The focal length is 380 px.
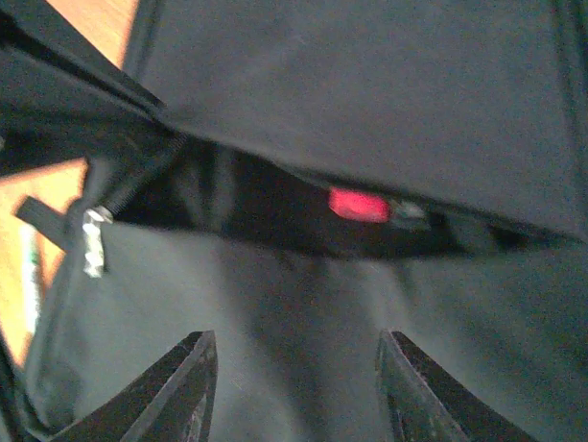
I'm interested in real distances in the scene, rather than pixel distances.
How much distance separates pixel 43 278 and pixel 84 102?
0.952ft

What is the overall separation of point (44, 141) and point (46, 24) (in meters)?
0.04

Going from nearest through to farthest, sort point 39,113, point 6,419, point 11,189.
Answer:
point 39,113 → point 6,419 → point 11,189

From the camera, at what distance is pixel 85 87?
0.13m

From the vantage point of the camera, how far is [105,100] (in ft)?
0.43

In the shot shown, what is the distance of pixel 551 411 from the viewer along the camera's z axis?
203mm

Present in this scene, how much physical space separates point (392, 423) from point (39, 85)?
0.14m

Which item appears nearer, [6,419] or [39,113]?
[39,113]

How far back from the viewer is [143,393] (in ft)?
0.20

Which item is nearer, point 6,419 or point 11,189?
point 6,419

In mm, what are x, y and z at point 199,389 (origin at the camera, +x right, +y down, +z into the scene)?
(-21, 38, 85)

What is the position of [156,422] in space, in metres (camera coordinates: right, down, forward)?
(-0.022, 0.033, 0.060)

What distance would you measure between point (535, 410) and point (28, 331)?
1.294 feet

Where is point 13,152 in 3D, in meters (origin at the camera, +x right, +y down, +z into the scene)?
(-0.106, -0.026, 0.140)

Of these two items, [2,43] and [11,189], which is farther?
[11,189]

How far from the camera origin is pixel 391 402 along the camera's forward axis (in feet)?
0.28

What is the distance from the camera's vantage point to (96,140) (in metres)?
0.15

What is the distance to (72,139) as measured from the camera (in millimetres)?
146

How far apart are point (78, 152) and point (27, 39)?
44 mm

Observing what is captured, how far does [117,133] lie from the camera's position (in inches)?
5.51

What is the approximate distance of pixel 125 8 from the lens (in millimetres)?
421

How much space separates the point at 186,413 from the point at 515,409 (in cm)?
20.6

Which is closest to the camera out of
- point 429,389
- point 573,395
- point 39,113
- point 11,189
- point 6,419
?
point 429,389
